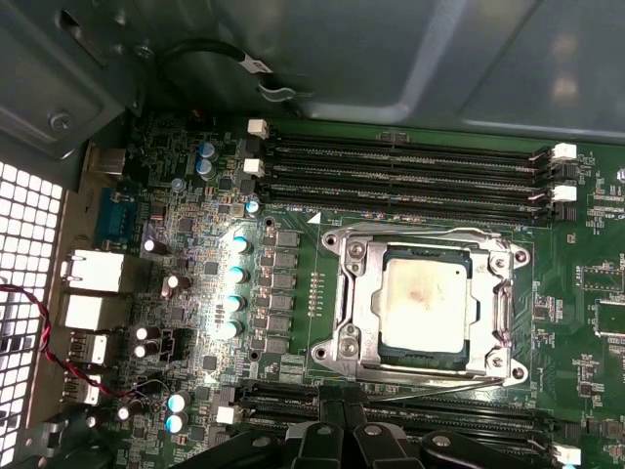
**Give me the depth of the closed cpu cover located at (425,303). No need to be exact.**
Roughly 182 millimeters.

**Could you estimate how far the surface at (495,358) is from the camera? No need to be exact.**
Approximately 179 millimeters.

**the surface at (173,270) vs the surface at (342,68), which is further away**
The surface at (173,270) sits farther back.

**What's the spatial distance between the closed cpu cover located at (425,303) and the surface at (509,387)? No need to be exact.**
About 57 millimeters, straight-line.

**Guess how far the surface at (166,362) is from the lens. No need to be exact.**
It's 180 millimeters away.

